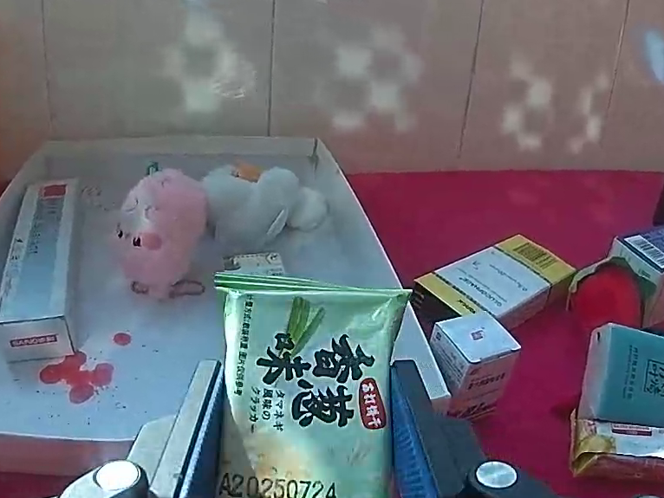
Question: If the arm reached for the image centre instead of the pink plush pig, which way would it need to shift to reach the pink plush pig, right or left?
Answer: Left.

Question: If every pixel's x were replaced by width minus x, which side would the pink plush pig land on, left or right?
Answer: Right.

